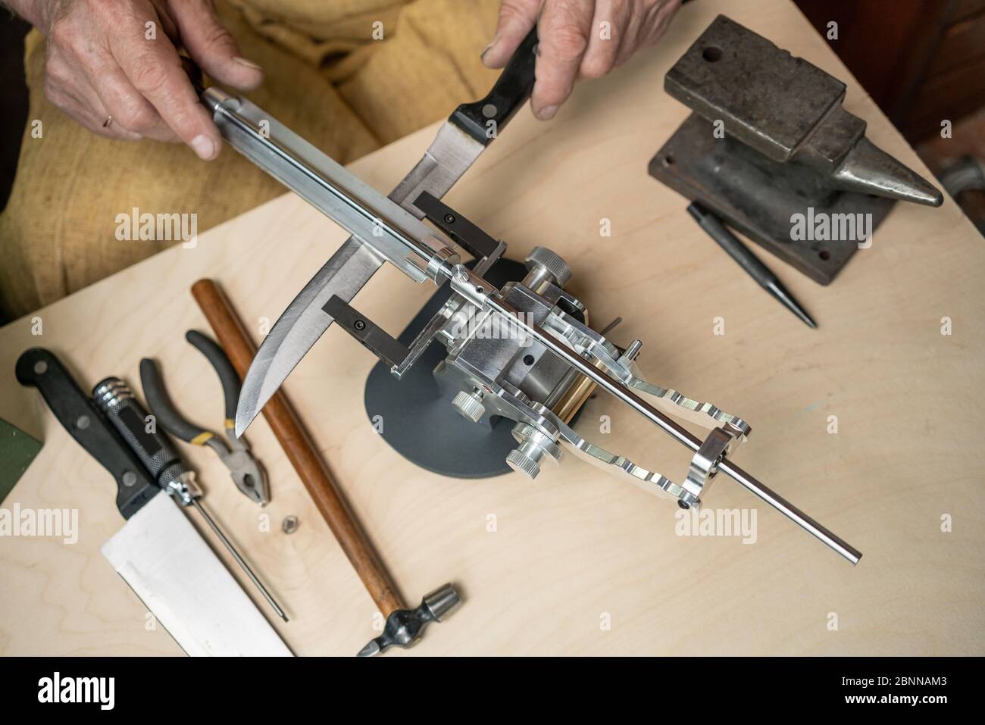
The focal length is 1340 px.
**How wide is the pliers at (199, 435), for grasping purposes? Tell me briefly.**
4.7 centimeters wide.

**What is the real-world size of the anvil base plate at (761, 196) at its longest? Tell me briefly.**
Probably 14.2 centimeters.

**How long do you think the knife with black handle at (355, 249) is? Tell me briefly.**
About 30.6 centimeters, I think.

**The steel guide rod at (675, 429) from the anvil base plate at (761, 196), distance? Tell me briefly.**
Looks like 21.3 centimeters.

